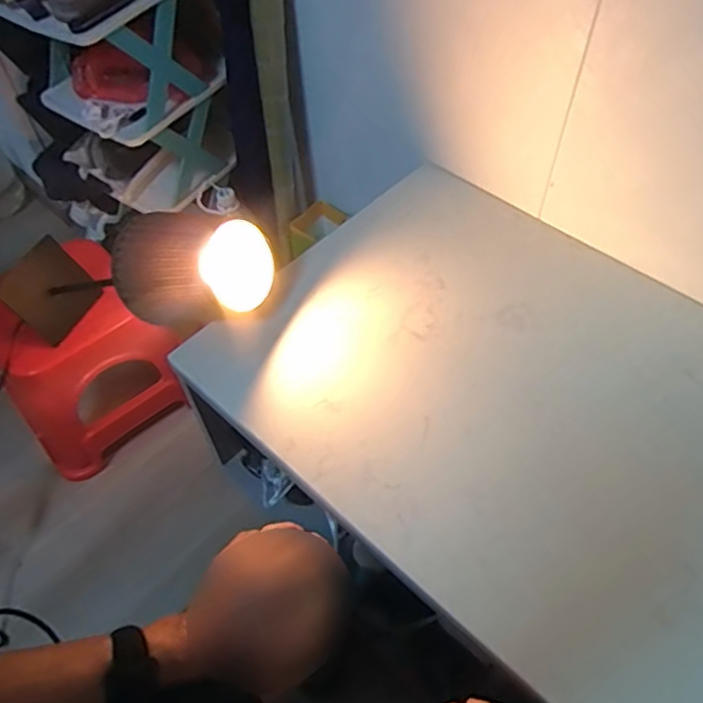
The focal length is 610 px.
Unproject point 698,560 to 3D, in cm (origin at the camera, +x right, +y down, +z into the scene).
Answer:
(32.7, 19.7, 57.9)

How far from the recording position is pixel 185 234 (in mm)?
687

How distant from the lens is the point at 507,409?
67.7 cm

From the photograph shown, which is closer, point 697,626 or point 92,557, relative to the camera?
point 697,626

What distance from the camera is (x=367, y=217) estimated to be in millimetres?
848

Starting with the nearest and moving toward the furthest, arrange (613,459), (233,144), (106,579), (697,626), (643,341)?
(697,626) → (613,459) → (643,341) → (106,579) → (233,144)

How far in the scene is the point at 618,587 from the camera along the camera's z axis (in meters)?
0.568

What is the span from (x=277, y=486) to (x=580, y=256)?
0.510 meters

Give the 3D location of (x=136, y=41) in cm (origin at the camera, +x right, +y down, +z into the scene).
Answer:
(-30.1, -43.6, 85.9)

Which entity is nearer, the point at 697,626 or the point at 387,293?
the point at 697,626

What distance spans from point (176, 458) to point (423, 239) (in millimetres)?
607

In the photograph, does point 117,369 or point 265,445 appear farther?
point 117,369

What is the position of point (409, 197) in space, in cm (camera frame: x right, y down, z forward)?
(8.1, -21.5, 85.5)

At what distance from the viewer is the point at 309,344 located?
732mm

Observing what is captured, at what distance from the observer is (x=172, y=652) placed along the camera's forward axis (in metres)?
0.465

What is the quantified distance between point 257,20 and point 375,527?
2.417ft

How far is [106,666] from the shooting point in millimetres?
439

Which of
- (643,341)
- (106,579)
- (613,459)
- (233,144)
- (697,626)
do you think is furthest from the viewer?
(233,144)

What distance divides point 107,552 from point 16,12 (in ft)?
2.657

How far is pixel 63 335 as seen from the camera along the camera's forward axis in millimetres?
958

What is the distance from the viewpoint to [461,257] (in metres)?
0.800

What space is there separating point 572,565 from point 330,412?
0.287 metres

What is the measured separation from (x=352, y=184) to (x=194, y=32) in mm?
378
